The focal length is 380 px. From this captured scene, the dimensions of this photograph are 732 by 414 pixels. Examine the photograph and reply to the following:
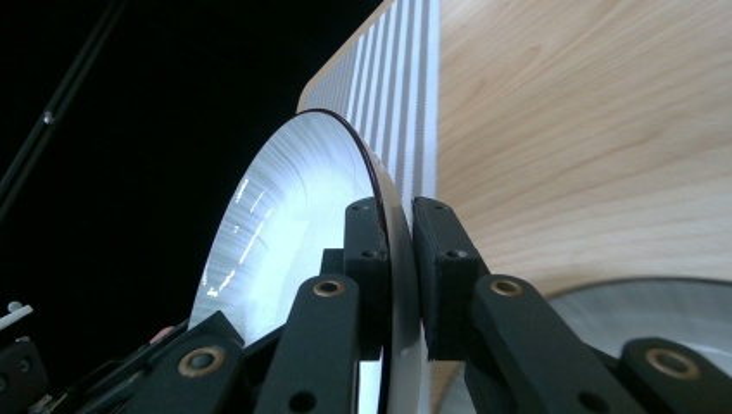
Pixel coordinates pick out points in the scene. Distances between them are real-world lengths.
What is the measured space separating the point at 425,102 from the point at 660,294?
233mm

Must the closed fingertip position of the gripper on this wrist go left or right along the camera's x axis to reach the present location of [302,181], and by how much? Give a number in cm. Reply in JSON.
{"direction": "left", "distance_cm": 4.0}

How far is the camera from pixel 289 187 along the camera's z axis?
0.646 ft

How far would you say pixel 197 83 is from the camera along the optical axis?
38.79 inches

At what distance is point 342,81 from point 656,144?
1.320 feet

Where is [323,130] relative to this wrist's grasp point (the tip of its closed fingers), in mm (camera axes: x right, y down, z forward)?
(-28, -42, 61)

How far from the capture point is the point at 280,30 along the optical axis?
1.070 meters

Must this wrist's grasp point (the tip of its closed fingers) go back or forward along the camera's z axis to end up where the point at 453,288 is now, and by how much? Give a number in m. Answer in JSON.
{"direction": "back", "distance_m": 0.038}

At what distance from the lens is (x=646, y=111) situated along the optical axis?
174 millimetres

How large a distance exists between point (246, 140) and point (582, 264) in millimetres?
1007

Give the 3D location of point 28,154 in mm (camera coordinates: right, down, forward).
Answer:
(-756, -117, 836)

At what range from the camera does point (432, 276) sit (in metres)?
0.077

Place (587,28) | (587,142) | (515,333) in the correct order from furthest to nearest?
(587,28)
(587,142)
(515,333)

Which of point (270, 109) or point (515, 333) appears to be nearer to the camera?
point (515, 333)

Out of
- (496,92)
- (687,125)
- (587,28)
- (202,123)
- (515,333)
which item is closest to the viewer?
(515,333)

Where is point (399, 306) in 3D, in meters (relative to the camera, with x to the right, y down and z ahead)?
(0.007, 0.021, 0.081)

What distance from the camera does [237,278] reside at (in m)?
0.212

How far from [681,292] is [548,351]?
0.118 m

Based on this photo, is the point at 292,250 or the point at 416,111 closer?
the point at 292,250

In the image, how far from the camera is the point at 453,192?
10.28 inches

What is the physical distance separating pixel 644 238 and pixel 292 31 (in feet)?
3.657

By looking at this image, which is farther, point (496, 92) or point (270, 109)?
point (270, 109)

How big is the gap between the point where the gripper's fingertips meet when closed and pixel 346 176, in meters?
0.064

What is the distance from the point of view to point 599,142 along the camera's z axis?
187mm

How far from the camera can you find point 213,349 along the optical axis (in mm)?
57

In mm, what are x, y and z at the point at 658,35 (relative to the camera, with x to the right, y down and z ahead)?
(143, -84, 182)

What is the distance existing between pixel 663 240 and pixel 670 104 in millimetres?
64
